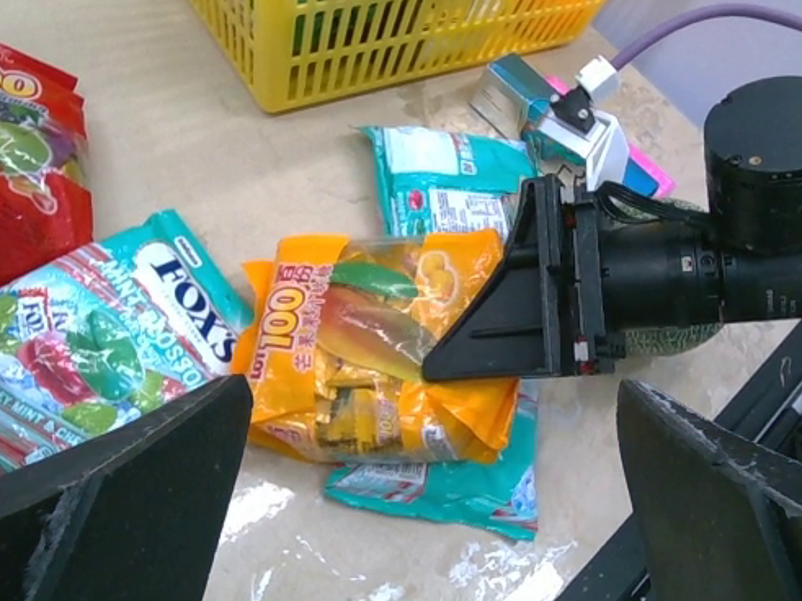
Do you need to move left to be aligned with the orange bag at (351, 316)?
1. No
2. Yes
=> 2
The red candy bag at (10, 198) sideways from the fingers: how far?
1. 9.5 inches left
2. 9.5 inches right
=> 1
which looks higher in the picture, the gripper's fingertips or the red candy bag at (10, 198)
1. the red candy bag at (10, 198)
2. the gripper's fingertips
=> 1
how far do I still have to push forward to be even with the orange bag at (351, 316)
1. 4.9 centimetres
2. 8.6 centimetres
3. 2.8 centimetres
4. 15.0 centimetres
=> 4
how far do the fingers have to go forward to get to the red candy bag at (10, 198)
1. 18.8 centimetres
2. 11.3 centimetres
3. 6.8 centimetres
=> 1
